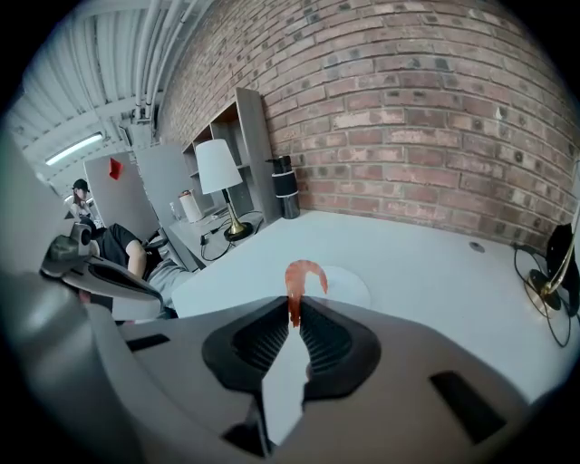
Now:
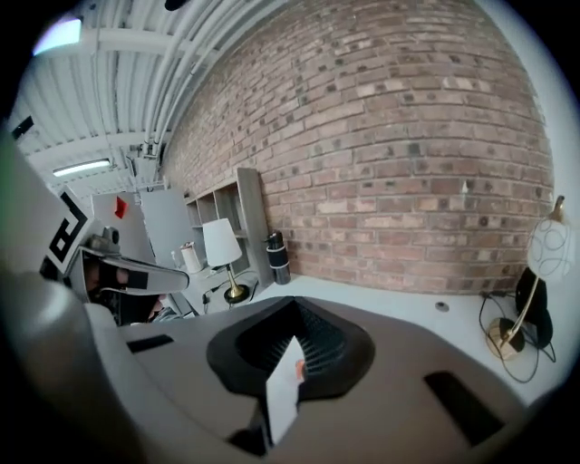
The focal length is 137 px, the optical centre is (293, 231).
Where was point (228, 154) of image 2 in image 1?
[226, 87]
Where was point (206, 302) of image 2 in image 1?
[204, 243]
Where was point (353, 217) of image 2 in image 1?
[378, 129]
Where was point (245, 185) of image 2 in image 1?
[245, 106]
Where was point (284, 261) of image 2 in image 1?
[292, 189]
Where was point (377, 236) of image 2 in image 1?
[406, 153]
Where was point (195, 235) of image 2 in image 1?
[194, 183]
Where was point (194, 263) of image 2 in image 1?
[194, 212]
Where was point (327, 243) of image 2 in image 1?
[345, 165]
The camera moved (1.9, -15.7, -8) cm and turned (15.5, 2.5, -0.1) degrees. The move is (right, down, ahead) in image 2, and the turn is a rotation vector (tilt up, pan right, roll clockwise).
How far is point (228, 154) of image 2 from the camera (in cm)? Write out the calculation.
Same point in image 1: (226, 87)
Lens distortion: too large to triangulate
Depth by eye ~ 78.8 cm
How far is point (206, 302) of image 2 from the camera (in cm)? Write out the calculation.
Same point in image 1: (204, 243)
Lens distortion: too large to triangulate
Depth by eye ~ 57.2 cm
